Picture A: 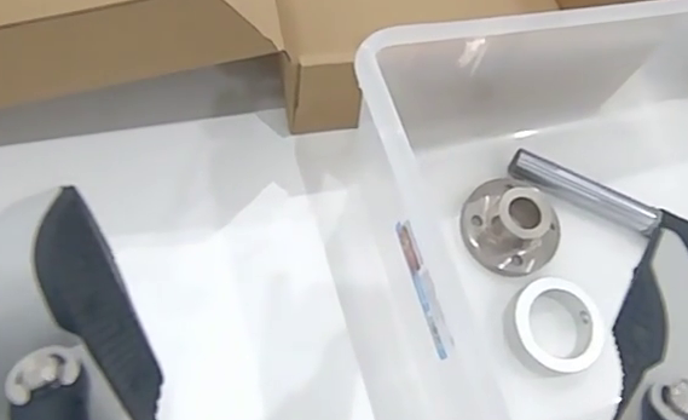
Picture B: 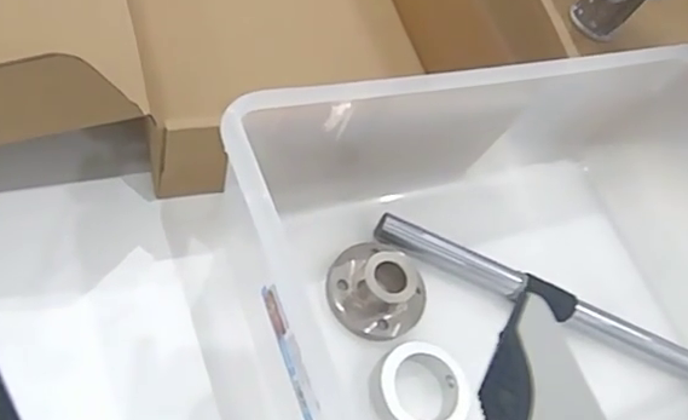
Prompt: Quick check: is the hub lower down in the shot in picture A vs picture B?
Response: No

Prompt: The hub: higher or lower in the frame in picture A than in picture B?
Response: Higher

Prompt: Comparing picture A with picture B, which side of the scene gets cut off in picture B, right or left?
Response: Left

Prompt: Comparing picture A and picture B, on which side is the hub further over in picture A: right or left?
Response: Right

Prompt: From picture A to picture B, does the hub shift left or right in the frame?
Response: Left

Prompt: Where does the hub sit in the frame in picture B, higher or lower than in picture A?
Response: Lower

